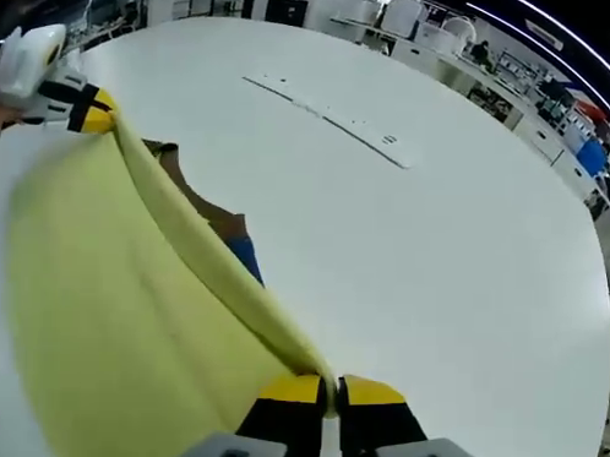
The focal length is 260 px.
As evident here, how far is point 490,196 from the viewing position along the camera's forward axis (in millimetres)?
265

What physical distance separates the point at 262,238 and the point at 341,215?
0.063m

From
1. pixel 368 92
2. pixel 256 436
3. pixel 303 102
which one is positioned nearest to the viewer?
pixel 256 436

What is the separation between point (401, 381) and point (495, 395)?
8.3cm

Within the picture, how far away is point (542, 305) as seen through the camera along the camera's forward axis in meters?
0.171

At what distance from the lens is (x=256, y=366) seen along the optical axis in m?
0.113

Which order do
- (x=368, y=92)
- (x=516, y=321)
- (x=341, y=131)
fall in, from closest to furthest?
(x=516, y=321) < (x=341, y=131) < (x=368, y=92)

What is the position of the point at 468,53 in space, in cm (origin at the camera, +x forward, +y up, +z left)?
(341.8, 355.6, -301.5)

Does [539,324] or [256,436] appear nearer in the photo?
[256,436]

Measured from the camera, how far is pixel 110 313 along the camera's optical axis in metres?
0.113

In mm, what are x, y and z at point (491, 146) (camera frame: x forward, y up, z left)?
(386, 171, -352)

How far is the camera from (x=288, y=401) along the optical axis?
7.8 centimetres

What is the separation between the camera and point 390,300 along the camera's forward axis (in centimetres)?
15.5

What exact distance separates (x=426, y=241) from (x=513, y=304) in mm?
105

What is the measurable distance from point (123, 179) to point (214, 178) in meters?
0.082

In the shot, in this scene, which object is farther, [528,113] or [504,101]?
[504,101]

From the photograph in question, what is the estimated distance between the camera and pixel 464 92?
328.8cm

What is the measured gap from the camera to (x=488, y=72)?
3.192m

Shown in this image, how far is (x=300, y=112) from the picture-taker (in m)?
0.297

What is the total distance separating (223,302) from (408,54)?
226.8cm

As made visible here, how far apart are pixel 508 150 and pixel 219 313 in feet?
1.982

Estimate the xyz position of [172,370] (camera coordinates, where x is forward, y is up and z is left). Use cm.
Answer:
(10.3, -6.9, 6.9)

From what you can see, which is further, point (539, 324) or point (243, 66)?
point (243, 66)
